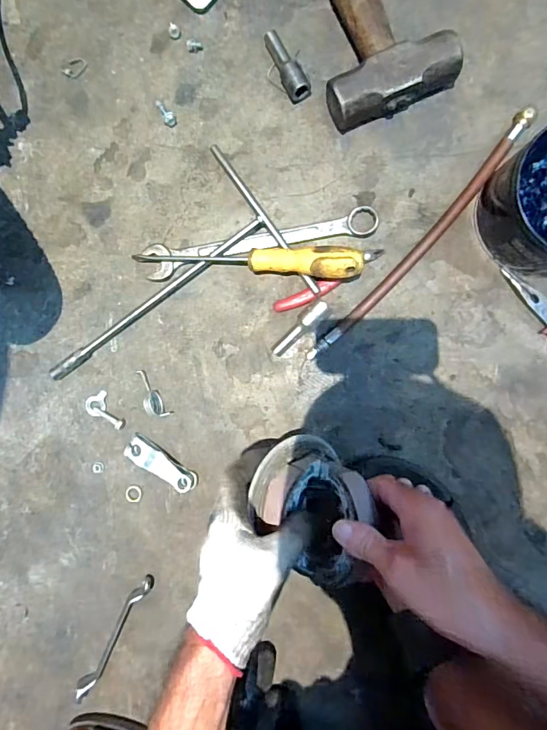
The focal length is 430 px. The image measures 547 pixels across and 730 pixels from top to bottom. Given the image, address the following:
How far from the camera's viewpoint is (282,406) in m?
0.479

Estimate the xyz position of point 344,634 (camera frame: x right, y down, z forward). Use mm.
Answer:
(74, 285, 492)

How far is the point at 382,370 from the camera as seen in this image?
1.534 feet

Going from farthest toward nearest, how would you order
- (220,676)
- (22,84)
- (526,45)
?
(22,84)
(526,45)
(220,676)

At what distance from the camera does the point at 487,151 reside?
1.454 feet

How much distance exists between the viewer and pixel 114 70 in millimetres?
467

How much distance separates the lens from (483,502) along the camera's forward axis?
0.471 metres

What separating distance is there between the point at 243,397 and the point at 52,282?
10.55 inches

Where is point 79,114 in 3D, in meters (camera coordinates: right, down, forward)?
(-0.232, -0.299, 0.475)

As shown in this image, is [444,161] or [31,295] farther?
[31,295]

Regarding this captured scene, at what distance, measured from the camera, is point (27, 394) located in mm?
504

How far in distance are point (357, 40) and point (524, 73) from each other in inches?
7.00

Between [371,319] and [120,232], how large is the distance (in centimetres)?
30.2

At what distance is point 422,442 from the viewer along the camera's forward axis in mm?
470

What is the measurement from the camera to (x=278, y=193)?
1.513ft

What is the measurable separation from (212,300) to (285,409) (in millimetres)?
146

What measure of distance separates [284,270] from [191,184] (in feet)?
0.512

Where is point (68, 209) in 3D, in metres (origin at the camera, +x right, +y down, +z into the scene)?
(-0.246, -0.187, 0.486)

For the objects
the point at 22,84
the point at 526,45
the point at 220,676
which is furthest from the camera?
the point at 22,84

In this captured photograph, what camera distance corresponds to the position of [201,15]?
45.3 cm

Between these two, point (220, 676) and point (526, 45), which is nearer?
point (220, 676)

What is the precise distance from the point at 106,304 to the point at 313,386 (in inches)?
10.16

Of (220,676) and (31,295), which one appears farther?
(31,295)
